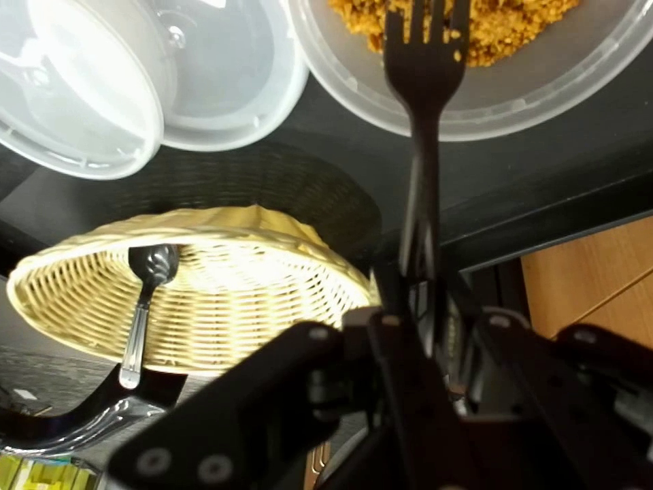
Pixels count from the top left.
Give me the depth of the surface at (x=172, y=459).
Close to 3.2 inches.

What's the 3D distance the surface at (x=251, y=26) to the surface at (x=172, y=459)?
My estimate is 7.4 inches.

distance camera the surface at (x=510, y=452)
Roughly 3.4 inches from the viewpoint.

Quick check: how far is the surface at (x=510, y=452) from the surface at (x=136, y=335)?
Estimated: 12.6 inches.

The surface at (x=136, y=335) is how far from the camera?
The camera is 14.1 inches from the surface at (x=136, y=335).

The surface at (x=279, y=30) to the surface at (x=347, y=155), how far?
I get 3.1 inches.

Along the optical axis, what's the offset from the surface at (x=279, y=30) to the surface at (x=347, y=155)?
It's 2.3 inches deeper.

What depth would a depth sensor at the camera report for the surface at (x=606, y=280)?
It's 21.2 inches away.

